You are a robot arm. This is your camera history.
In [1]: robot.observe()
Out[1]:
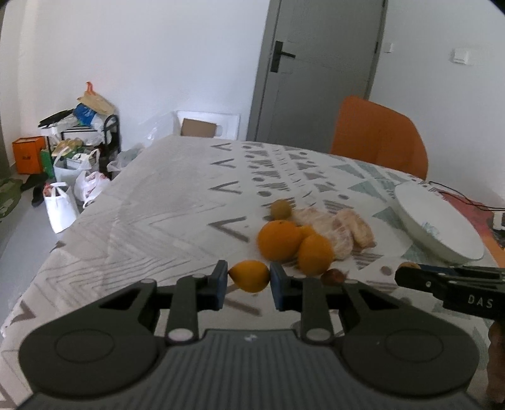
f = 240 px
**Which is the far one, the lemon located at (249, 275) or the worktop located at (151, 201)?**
The worktop

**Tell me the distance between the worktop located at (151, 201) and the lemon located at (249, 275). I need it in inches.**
7.4 inches

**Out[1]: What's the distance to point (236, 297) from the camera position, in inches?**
7.2 inches

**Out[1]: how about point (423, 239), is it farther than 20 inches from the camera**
No

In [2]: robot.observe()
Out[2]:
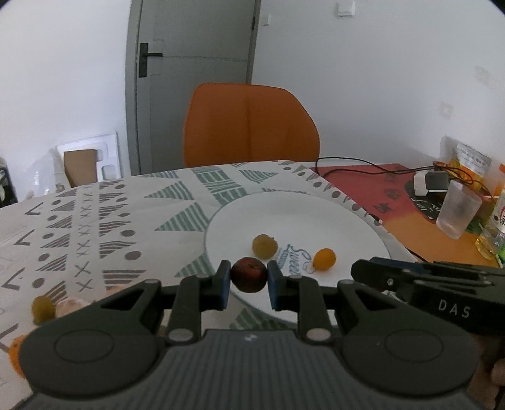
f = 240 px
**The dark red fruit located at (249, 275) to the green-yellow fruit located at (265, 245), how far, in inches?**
4.8 inches

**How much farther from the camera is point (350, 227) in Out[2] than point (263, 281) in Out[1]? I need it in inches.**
6.0 inches

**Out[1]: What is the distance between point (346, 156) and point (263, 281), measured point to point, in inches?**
27.5 inches

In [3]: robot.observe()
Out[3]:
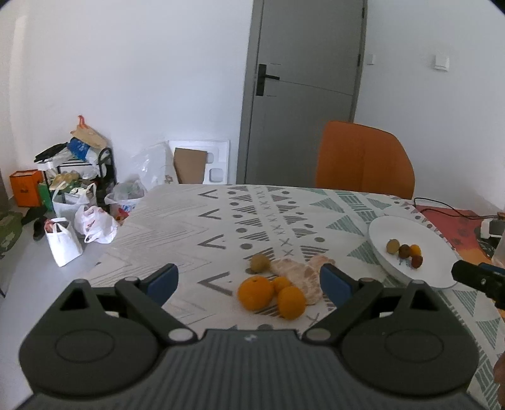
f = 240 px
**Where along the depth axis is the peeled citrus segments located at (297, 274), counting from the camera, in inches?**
11.9 inches

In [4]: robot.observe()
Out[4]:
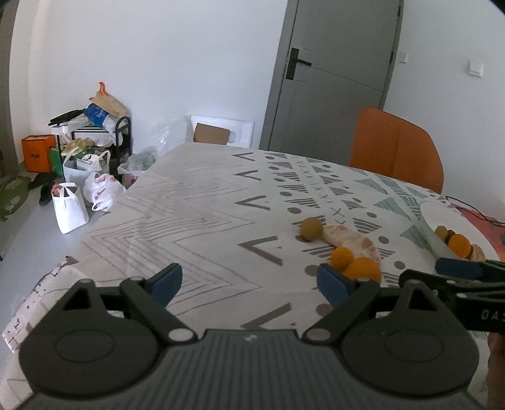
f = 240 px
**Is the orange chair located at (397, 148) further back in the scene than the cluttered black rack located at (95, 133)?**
No

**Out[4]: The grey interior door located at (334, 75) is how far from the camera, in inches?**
54.3 inches

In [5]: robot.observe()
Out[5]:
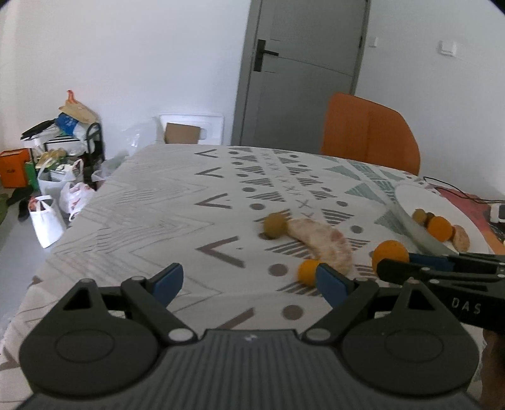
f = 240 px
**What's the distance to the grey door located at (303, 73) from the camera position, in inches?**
55.7 inches

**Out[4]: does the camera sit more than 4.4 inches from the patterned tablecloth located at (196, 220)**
Yes

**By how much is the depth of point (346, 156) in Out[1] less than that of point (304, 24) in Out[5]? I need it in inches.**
19.2 inches

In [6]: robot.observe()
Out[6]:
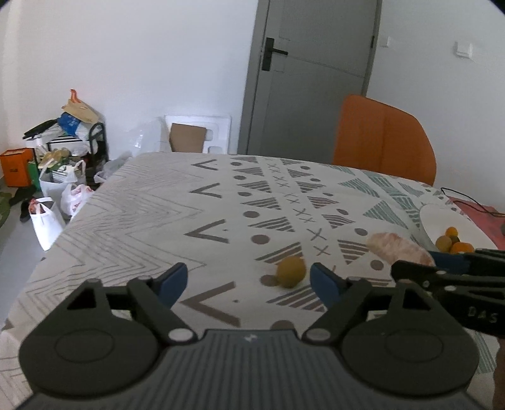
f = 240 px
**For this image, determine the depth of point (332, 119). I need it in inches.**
60.5 inches

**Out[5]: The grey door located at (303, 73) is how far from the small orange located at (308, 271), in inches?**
63.7 inches

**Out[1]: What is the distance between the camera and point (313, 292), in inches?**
3.5 inches

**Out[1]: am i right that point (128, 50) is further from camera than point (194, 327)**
Yes

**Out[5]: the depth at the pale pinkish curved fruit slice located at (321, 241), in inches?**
9.3 inches

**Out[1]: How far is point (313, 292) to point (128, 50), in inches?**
73.3 inches

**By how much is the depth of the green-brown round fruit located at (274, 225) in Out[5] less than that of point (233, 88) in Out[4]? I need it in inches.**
47.3 inches

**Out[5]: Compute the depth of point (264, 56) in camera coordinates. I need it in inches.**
52.1 inches

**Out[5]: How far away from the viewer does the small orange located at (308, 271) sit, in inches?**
7.8 inches

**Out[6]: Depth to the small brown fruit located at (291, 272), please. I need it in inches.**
7.4 inches

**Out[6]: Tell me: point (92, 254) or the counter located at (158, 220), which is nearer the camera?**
Point (92, 254)

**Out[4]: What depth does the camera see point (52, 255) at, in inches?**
38.3 inches

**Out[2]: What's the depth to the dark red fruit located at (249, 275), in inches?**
5.1 inches

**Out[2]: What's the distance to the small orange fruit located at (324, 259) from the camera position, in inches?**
9.6 inches

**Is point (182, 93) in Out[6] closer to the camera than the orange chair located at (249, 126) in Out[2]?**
No

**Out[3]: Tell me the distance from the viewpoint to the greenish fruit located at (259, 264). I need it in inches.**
12.3 inches

